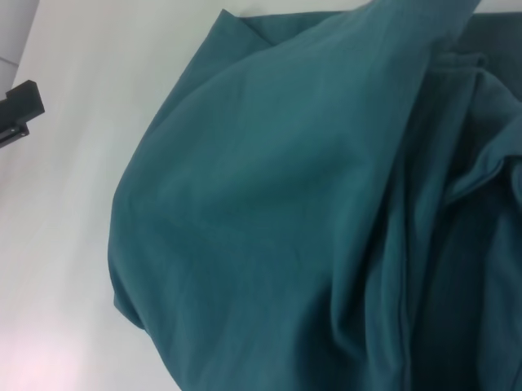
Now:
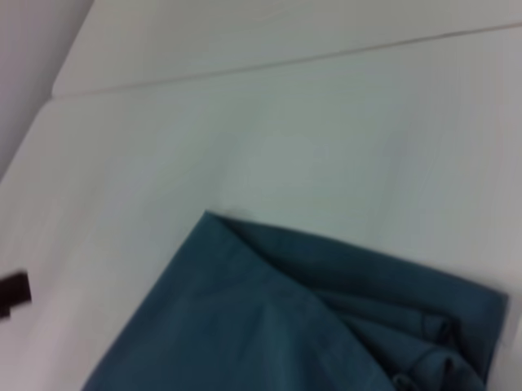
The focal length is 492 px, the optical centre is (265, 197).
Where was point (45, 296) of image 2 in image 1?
[78, 139]
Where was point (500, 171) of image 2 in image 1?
out of view
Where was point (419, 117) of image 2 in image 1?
out of view
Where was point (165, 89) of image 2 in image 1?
out of view
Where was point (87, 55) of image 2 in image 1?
out of view
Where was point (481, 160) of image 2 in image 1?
out of view
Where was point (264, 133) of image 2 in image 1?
out of view
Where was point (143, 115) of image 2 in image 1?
out of view
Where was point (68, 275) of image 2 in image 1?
[96, 115]
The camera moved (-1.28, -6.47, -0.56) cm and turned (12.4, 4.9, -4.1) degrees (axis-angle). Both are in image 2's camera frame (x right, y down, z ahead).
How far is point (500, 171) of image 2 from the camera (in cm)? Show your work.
Same point in image 1: out of view, so can't triangulate
Depth ≈ 27.5 cm
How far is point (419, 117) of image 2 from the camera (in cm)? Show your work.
Same point in image 1: out of view, so can't triangulate
Depth ≈ 32.2 cm
